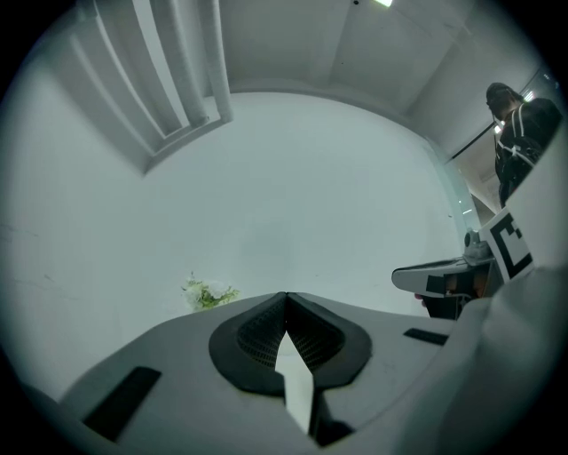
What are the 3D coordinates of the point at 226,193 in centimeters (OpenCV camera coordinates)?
(-27.1, -15.8, 59.1)

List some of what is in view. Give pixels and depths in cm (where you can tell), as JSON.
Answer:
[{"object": "pale wall", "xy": [294, 179], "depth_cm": 65.6}, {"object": "person", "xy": [518, 125]}]

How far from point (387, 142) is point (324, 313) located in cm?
149.9

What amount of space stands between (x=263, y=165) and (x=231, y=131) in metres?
0.377

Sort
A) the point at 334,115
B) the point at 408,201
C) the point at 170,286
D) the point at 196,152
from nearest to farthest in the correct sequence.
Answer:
the point at 170,286 < the point at 196,152 < the point at 408,201 < the point at 334,115

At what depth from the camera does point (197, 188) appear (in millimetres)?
580

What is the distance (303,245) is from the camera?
1.855ft

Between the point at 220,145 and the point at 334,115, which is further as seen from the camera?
the point at 334,115

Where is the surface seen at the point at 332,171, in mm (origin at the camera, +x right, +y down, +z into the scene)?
(270, -312, 705)

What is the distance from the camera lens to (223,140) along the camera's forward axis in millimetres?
686

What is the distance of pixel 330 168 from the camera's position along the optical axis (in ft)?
2.337

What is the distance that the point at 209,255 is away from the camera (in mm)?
503

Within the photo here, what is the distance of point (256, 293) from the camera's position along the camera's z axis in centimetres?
48.6

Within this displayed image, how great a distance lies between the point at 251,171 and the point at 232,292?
557 mm

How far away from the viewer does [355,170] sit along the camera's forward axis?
0.738 metres

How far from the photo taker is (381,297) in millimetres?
537

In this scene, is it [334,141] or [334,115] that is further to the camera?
[334,115]

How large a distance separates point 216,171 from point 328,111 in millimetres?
1080
